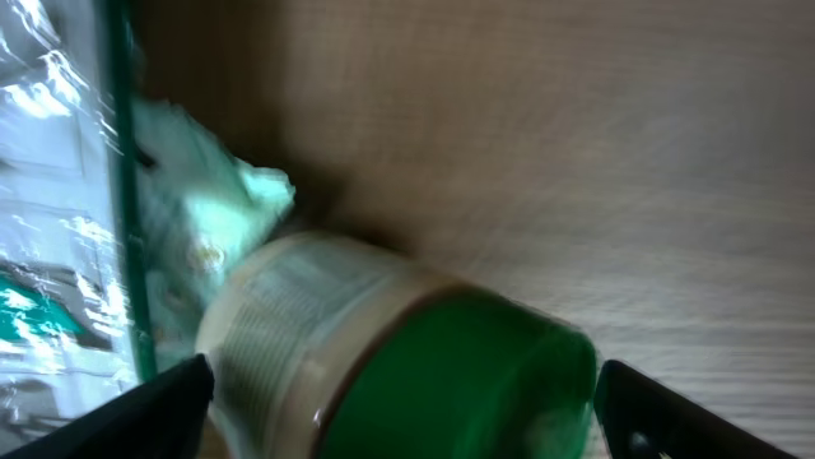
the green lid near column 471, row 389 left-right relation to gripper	right
